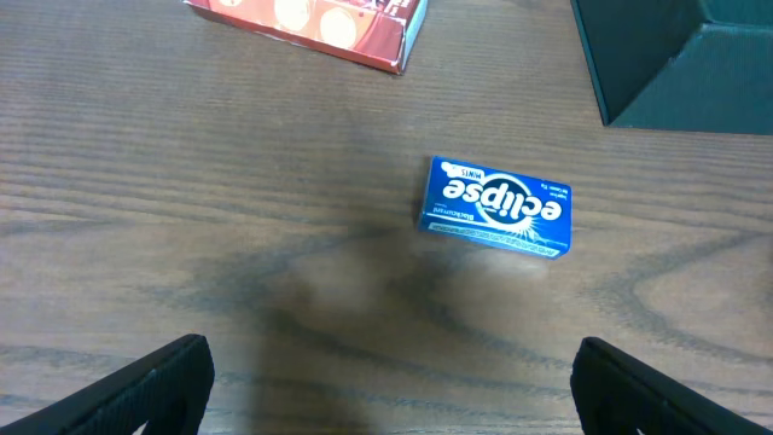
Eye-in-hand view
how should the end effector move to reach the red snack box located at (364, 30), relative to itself Left by 14 mm, up by 70 mm, forward by 181 mm.
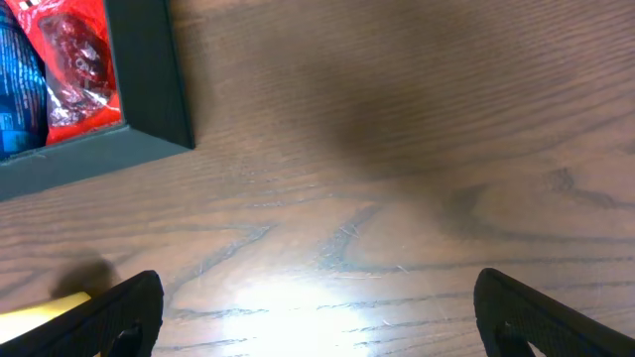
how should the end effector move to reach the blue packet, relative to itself Left by 232 mm, up by 34 mm, forward by 187 mm.
